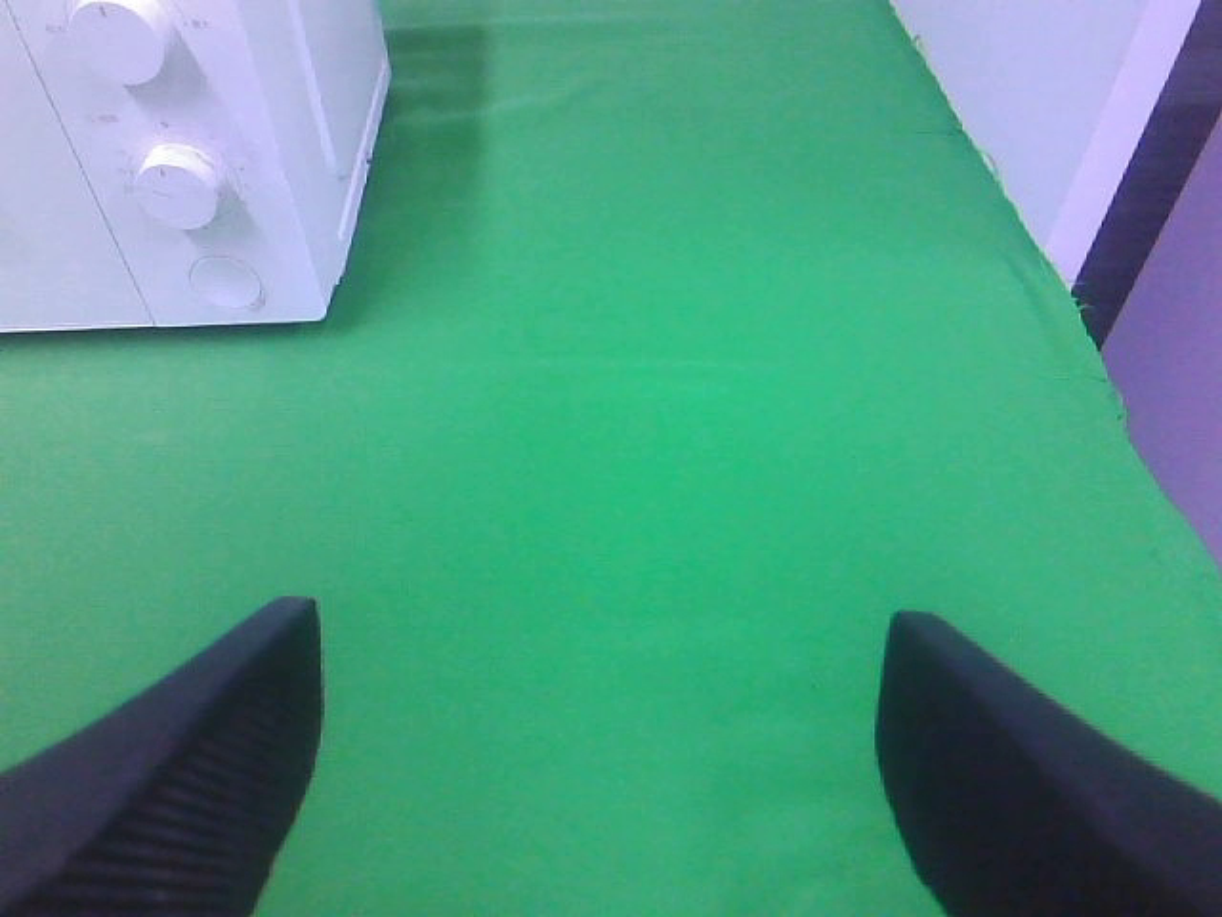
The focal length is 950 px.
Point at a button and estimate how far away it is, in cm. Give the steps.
Position in the image: (226, 283)
Opposite edges: (191, 282), (260, 282)
Span in pixels = 260 - 191 = 69 px
Physical span ≈ 3.5 cm
Depth = focal length * physical span / span in pixels = 950 * 3.5 / 69 = 48.2 cm
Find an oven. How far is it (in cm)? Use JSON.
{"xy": [287, 115], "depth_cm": 46.7}
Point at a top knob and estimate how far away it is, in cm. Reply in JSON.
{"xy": [119, 29], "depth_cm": 39.0}
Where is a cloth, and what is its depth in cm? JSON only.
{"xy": [650, 421], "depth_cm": 48.2}
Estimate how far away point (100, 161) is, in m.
0.449
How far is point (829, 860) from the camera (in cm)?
33.7
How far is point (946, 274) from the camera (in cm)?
56.2
